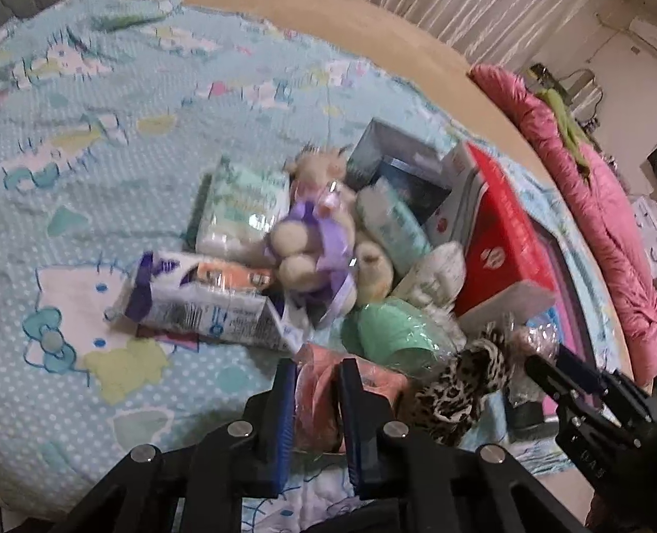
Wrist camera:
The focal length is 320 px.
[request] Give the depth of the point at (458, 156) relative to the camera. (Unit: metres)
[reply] About 0.294 m
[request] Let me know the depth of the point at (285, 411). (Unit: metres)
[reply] About 0.084 m
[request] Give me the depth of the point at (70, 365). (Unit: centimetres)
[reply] About 11.8 cm
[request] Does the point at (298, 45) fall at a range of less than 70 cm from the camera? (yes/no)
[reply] Yes
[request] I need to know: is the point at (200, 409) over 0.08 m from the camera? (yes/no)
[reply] Yes
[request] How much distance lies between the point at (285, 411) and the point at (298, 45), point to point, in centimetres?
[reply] About 54.9 cm
